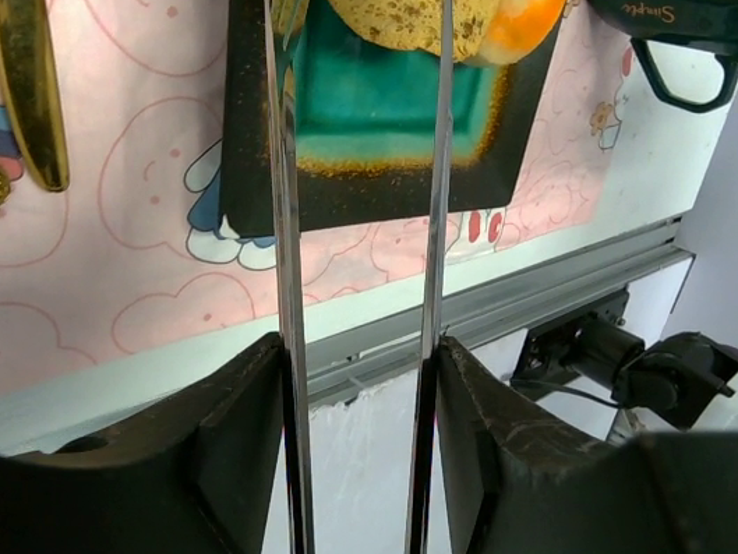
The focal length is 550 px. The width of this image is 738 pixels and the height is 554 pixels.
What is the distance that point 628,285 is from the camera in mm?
632

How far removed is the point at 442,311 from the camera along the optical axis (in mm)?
415

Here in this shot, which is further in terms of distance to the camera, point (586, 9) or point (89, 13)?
point (586, 9)

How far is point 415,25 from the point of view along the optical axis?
0.715 ft

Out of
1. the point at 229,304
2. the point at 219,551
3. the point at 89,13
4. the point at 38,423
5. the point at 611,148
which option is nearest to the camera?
the point at 219,551

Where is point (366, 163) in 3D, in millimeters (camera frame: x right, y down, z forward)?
(-1, -58, 283)

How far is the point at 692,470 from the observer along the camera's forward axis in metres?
0.03

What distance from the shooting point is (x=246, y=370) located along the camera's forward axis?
0.11m

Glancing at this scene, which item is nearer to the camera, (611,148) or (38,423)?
(38,423)

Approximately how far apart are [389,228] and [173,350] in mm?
142

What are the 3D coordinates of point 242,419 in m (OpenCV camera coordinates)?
(-0.024, 0.027, 0.103)

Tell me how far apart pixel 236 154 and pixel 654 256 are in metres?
0.64

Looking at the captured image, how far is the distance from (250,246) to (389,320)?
0.428ft

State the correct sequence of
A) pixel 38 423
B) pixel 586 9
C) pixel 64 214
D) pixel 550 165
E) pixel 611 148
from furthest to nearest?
pixel 611 148
pixel 550 165
pixel 586 9
pixel 38 423
pixel 64 214

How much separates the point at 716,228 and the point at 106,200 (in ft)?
2.49

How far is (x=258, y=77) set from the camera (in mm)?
221

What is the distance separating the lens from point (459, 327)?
0.44 meters

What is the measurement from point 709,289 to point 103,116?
0.79m

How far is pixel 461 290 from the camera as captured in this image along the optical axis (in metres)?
0.42

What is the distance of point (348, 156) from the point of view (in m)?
0.28

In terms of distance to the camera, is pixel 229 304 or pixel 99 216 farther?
pixel 229 304

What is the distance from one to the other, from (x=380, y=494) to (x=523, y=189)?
274 mm

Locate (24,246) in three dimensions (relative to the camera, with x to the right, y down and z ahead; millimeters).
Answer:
(-130, -12, 208)
